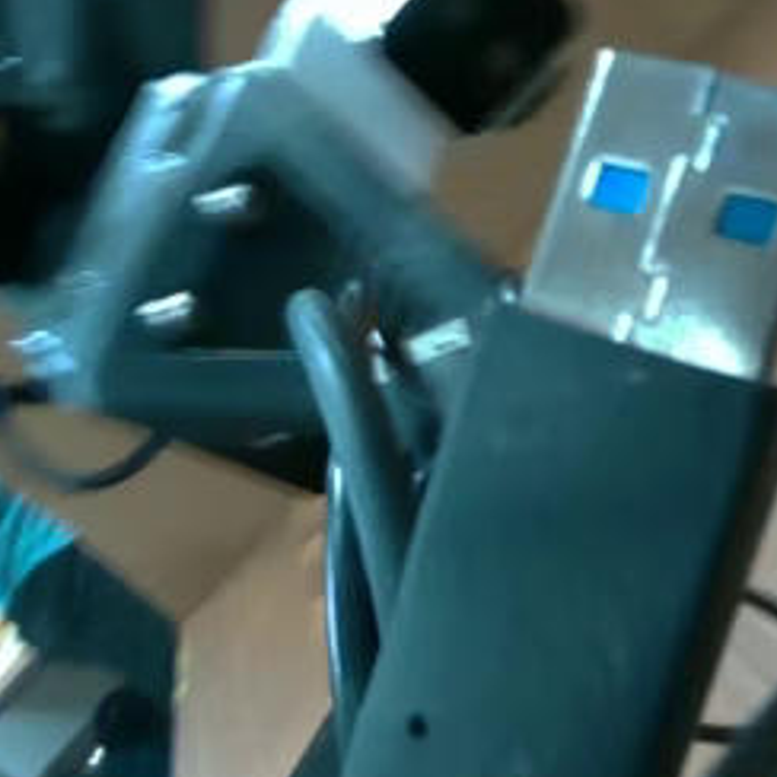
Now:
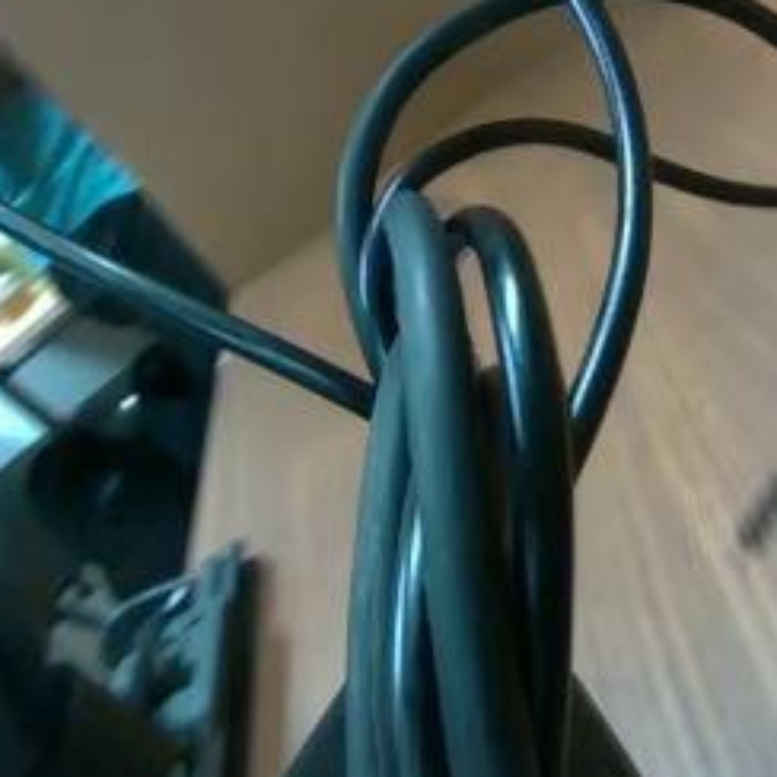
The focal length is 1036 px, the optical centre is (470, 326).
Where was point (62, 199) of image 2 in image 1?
[0, 563]
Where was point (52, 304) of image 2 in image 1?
[13, 657]
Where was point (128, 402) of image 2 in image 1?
[96, 756]
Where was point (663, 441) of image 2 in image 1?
hidden
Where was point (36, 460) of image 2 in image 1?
out of view
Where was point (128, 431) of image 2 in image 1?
out of view
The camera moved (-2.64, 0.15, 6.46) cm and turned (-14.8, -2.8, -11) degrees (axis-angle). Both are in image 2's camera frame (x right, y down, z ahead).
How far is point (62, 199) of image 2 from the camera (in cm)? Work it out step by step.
Same point in image 1: (0, 563)
Lens distortion: small
Corrected for the turn = (0, 563) rotated by (14.8, 2.8, 11) degrees = (56, 205)
Disparity in x = 56 - 62 = -6 px, too small to triangulate
Depth ≈ 139.1 cm
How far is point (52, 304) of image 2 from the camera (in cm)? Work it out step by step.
Same point in image 1: (13, 657)
Lens distortion: small
Corrected for the turn = (13, 657) rotated by (14.8, 2.8, 11) degrees = (61, 295)
Disparity in x = 61 - 52 = 9 px, too small to triangulate
Depth ≈ 196.8 cm
